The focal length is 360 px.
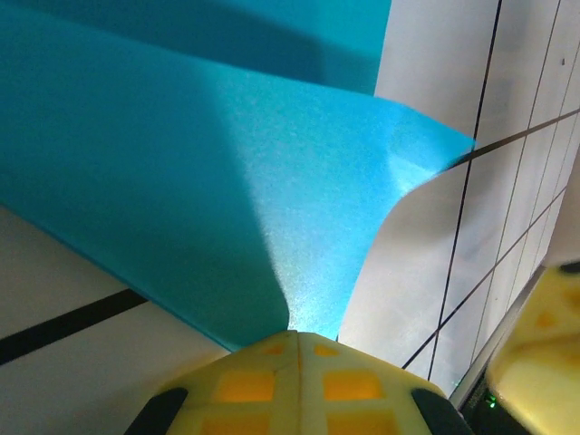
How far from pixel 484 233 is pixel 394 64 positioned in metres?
0.161

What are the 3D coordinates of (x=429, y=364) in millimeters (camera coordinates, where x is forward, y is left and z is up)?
(210, -83, -86)

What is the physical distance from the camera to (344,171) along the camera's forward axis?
93 millimetres

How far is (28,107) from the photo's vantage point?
1.70 inches

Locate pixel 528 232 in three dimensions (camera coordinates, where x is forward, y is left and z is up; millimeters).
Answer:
(344, -233, -12)

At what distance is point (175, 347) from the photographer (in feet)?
0.235

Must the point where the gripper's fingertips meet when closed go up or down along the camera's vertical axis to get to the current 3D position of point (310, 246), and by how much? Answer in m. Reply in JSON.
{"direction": "up", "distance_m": 0.028}

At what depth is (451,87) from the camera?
0.132 meters

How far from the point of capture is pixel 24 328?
0.051 meters

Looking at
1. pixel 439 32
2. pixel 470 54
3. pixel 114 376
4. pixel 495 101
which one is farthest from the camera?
pixel 495 101

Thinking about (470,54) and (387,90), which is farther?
(470,54)

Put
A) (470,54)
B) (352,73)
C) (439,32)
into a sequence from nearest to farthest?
(352,73), (439,32), (470,54)

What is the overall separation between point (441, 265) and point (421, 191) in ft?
0.195

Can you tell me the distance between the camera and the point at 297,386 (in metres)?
0.065

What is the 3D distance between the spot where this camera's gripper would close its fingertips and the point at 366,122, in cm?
6.3

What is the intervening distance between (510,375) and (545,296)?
2.6 cm

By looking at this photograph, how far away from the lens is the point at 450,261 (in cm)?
18.8

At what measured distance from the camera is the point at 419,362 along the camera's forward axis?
0.641 ft

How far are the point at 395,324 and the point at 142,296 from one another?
121 mm

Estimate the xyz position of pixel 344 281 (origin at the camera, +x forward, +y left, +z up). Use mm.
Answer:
(108, -17, -19)

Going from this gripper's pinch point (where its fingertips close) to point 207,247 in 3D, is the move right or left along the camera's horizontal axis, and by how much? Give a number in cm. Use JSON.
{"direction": "left", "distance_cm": 1.6}

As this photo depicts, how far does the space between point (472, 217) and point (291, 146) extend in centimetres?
15.6

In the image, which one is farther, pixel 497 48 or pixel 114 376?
pixel 497 48

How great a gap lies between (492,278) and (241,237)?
26.8cm

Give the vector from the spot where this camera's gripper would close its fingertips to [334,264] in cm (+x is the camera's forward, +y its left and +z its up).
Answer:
(0.8, -1.2, 2.2)

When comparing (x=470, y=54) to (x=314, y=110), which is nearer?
(x=314, y=110)

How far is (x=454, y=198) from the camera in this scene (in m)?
0.165
